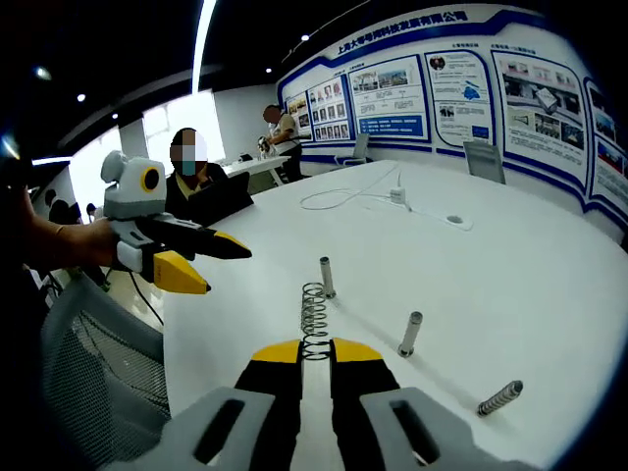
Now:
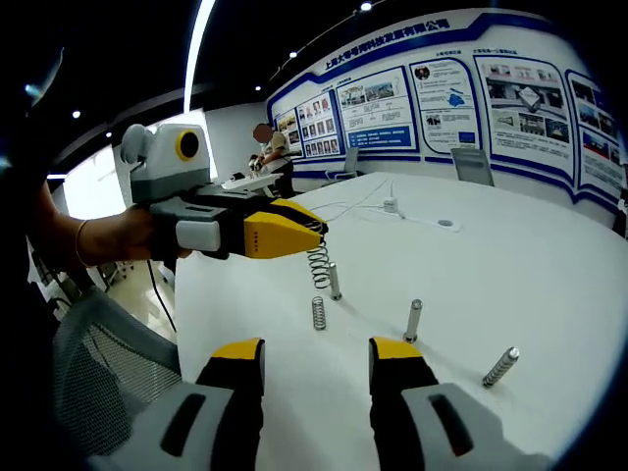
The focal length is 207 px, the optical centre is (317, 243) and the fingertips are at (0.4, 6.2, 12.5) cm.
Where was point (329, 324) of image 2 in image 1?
[318, 324]
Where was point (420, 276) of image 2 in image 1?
[423, 278]
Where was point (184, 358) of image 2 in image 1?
[169, 350]
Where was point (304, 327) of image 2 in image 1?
[291, 325]
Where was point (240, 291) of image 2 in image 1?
[232, 281]
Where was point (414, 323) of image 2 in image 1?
[411, 336]
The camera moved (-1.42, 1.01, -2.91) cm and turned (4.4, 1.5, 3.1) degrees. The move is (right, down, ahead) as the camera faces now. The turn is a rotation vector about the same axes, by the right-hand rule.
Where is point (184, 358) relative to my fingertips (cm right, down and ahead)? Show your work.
Same point in image 1: (169, 350)
Lens distortion: too large to triangulate
Estimated depth ≈ 21.3 cm
Right of the camera ≈ -18.7 cm
Down from the camera ≈ 16.3 cm
From the fingertips = (right, down, depth) - fingertips = (-18.7, 16.3, 21.3) - (0.4, 6.2, 12.5) = (-19.1, 10.1, 8.8) cm
Between the fingers? no
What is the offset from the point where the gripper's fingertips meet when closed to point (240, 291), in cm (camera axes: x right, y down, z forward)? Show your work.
Same point in image 1: (232, 281)
Lens distortion: too large to triangulate
Estimated depth ≈ 34.7 cm
Right of the camera ≈ -13.8 cm
Down from the camera ≈ 8.8 cm
From the fingertips = (right, down, depth) - fingertips = (-13.8, 8.8, 34.7) - (0.4, 6.2, 12.5) = (-14.2, 2.6, 22.2) cm
Between the fingers? no
